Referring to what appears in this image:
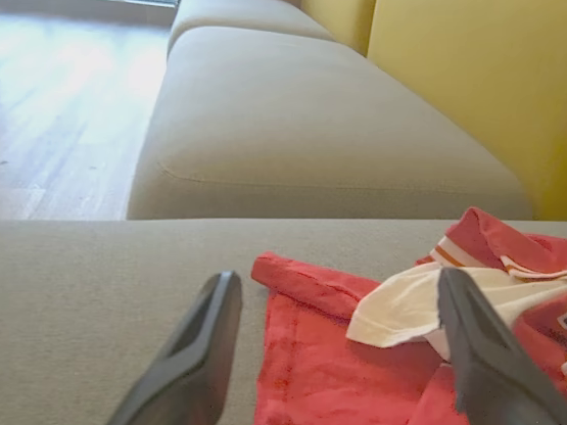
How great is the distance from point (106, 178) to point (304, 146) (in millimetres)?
829

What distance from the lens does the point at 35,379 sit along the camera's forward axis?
26.4 centimetres

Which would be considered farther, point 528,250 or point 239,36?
point 239,36

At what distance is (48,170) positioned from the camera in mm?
1364

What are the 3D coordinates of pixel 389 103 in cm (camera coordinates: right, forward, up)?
(20.1, 93.8, 20.5)

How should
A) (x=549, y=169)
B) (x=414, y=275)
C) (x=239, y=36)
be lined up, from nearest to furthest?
(x=414, y=275) < (x=549, y=169) < (x=239, y=36)

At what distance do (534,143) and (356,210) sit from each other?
13.67 inches

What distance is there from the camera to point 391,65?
1.41 meters

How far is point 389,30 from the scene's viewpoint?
144.9 centimetres

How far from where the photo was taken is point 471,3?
1.00 metres

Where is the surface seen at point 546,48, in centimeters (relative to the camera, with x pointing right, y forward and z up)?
(41.0, 75.4, 25.8)

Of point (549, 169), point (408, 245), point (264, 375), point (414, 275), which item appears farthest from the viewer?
point (549, 169)

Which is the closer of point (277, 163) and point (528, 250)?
point (528, 250)

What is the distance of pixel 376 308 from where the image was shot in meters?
0.29

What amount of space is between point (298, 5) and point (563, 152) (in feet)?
7.37

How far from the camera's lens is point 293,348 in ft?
0.92

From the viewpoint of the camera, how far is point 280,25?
5.799ft

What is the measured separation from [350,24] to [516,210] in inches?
49.93

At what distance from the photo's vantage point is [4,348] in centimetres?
28.3

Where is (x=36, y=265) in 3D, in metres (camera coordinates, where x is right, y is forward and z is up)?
(-0.171, 0.363, -0.037)

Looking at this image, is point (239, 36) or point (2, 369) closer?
point (2, 369)

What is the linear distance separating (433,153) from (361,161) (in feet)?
0.42

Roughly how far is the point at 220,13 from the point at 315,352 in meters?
1.71
